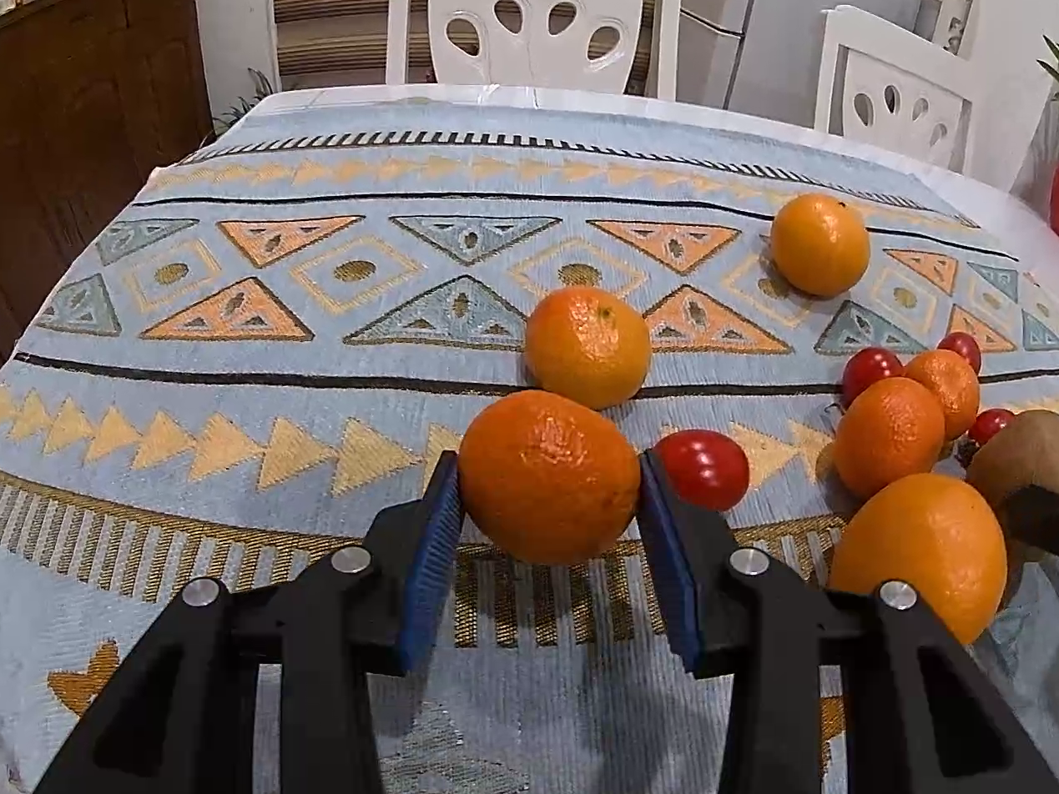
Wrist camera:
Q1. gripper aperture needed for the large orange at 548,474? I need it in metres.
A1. 0.040 m

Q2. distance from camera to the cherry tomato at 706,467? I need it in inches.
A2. 5.6 in

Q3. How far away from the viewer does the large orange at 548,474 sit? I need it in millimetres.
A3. 101 mm

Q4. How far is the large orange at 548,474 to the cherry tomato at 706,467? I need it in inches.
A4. 2.5 in

